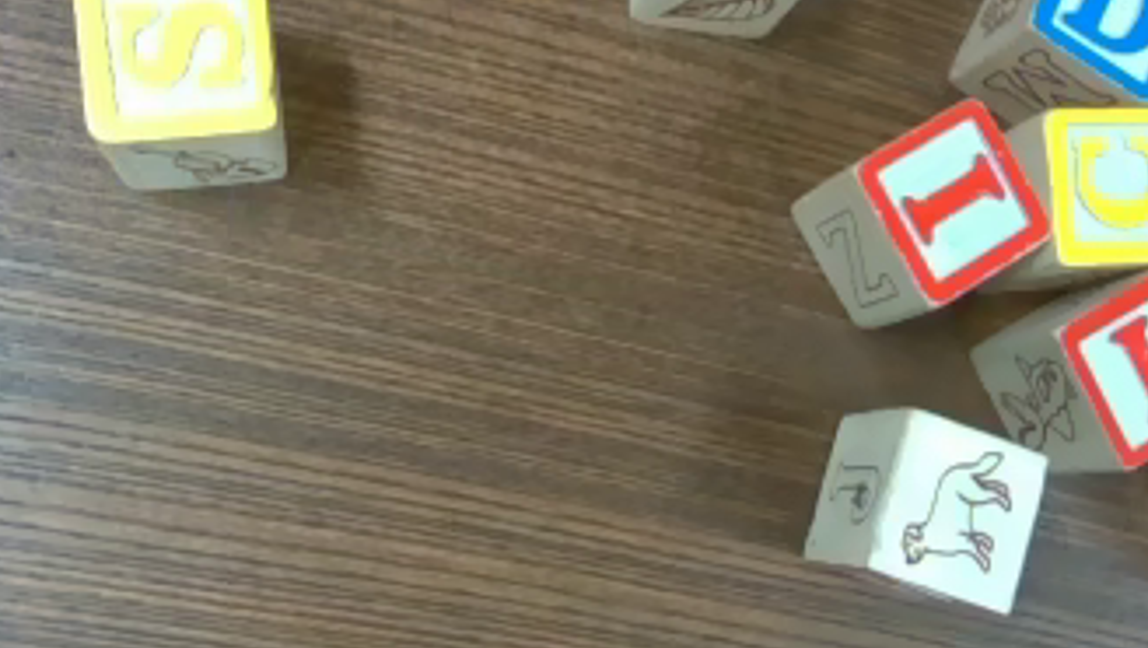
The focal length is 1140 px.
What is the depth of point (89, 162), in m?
0.21
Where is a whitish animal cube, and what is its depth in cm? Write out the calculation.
Pixel: (932, 509)
Opposite edges: (822, 473), (1035, 532)
Size in pixels = √((1035 − 822)² + (532 − 473)²) = 221 px
True size ≈ 4.0 cm
Depth = focal length × true size ÷ size in pixels = 1140 × 4.0 ÷ 221 = 20.6 cm
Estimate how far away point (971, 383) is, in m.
0.24
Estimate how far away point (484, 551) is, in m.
0.21
